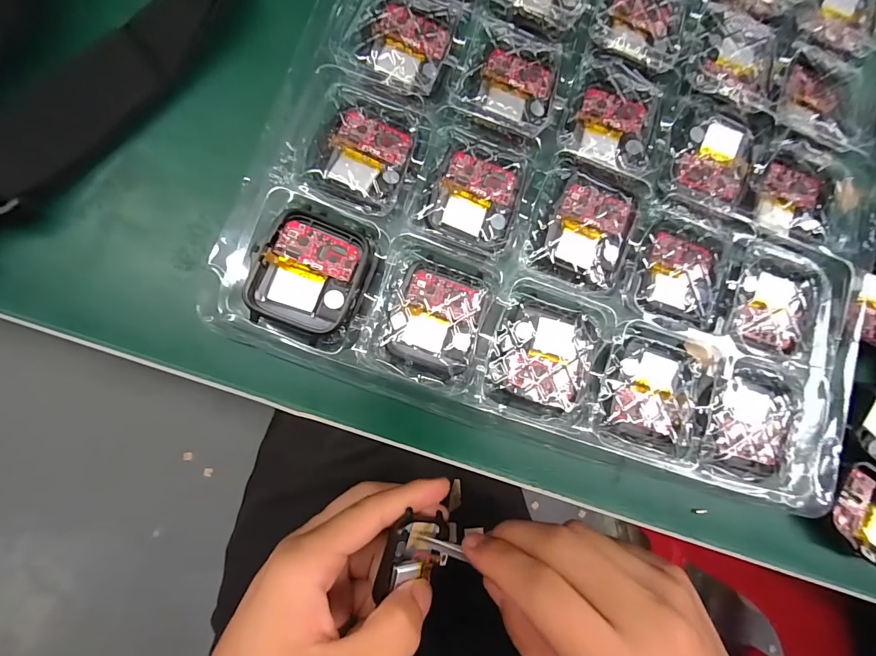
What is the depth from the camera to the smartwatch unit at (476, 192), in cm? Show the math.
Edges: (493, 151), (457, 241)
Physical size across the line of sight ~ 4.2 cm
Size in pixels = sqrt((493 - 457)**2 + (241 - 151)**2) = 97 px
Focal length ~ 390 px
Distance from the camera = focal length * physical size / size in pixels = 390 * 4.2 / 97 = 16.9 cm
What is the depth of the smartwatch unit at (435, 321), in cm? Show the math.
Edges: (451, 272), (419, 371)
Physical size across the line of sight ~ 4.4 cm
Size in pixels = sqrt((451 - 419)**2 + (371 - 272)**2) = 104 px
Distance from the camera = focal length * physical size / size in pixels = 390 * 4.4 / 104 = 16.5 cm
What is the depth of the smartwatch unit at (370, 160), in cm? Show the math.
Edges: (392, 105), (344, 201)
Physical size across the line of sight ~ 4.5 cm
Size in pixels = sqrt((392 - 344)**2 + (201 - 105)**2) = 107 px
Distance from the camera = focal length * physical size / size in pixels = 390 * 4.5 / 107 = 16.4 cm
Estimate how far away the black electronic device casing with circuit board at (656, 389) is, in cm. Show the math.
Edges: (665, 343), (637, 445)
Physical size across the line of sight ~ 4.6 cm
Size in pixels = sqrt((665 - 637)**2 + (445 - 343)**2) = 106 px
Distance from the camera = focal length * physical size / size in pixels = 390 * 4.6 / 106 = 16.9 cm
